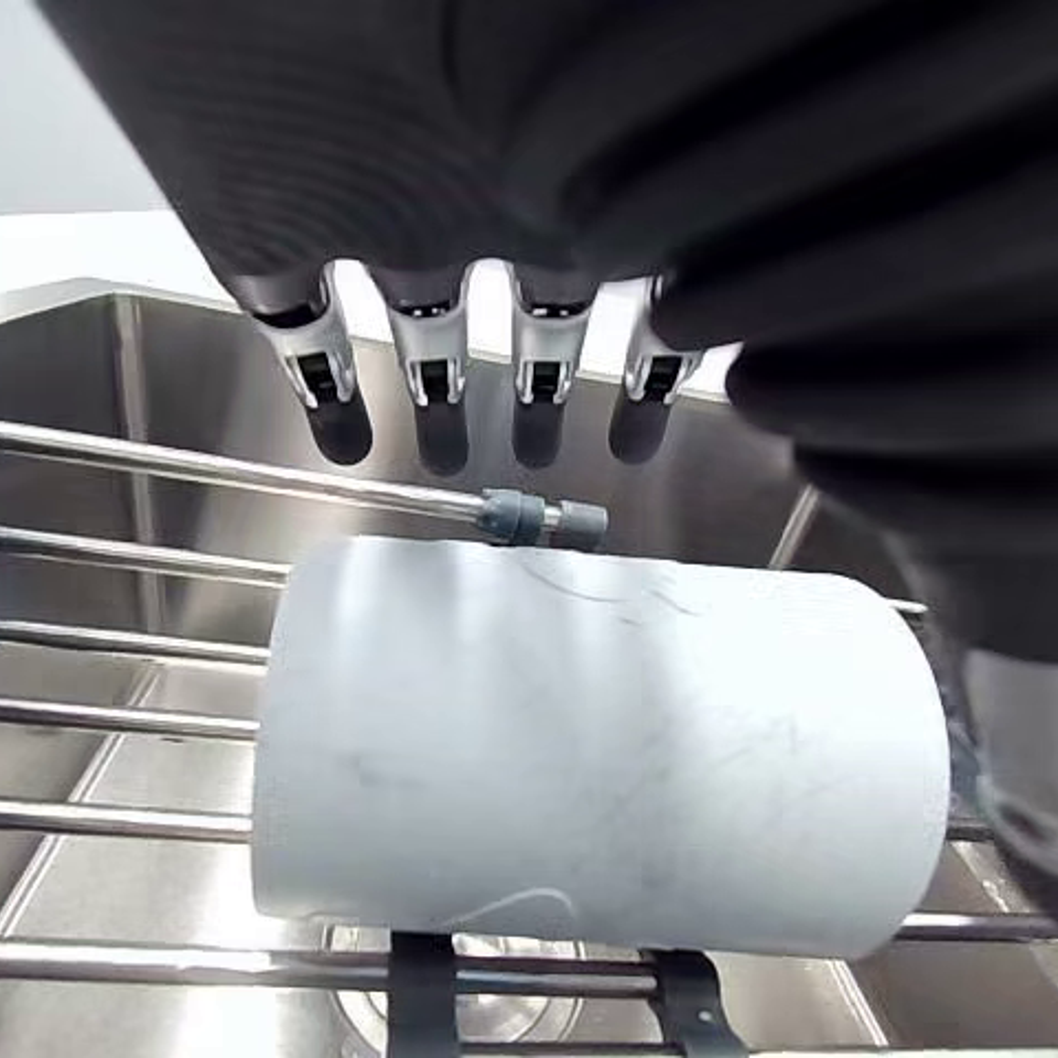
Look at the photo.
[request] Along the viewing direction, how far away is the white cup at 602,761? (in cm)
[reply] ~10.3 cm
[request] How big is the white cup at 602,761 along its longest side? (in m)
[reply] ~0.113 m
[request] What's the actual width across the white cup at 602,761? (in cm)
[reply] ~6.6 cm
